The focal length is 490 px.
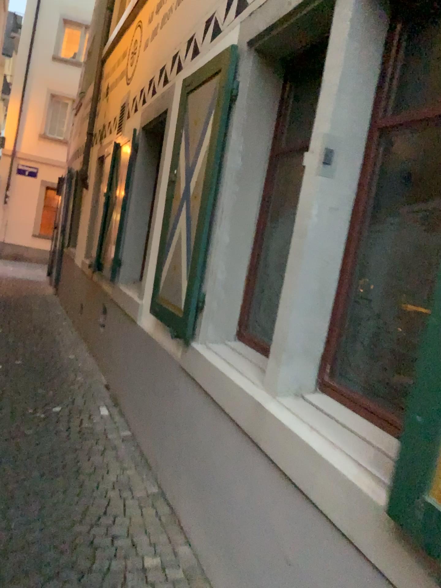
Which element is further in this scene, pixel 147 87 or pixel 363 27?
pixel 147 87

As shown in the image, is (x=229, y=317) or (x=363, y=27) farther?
(x=229, y=317)

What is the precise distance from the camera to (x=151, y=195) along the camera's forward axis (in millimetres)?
4191

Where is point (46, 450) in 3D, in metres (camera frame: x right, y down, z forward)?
(-1.07, 1.00, 3.03)

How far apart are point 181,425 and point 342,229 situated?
140cm

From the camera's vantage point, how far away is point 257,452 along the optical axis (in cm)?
178

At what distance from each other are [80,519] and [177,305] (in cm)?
120

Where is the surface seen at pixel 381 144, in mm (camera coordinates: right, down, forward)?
(581, -514, 1766)

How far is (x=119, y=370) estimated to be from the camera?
422cm

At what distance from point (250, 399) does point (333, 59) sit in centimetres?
126

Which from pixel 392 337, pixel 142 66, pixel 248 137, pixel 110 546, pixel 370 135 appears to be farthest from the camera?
pixel 142 66

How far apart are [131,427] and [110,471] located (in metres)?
0.66

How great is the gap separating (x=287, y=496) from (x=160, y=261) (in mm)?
1881

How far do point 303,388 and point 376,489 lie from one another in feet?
2.04

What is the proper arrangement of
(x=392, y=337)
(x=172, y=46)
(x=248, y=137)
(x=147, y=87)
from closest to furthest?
(x=392, y=337) < (x=248, y=137) < (x=172, y=46) < (x=147, y=87)

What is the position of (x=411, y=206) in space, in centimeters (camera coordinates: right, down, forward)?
(63, -27, 163)

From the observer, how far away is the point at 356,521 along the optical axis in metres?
1.24

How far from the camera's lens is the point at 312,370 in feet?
6.00

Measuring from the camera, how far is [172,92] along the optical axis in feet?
11.7

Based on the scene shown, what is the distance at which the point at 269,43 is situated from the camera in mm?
2330

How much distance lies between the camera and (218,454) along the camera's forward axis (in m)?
2.11

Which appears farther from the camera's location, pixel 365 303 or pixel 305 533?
pixel 365 303

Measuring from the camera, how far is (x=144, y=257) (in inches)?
175
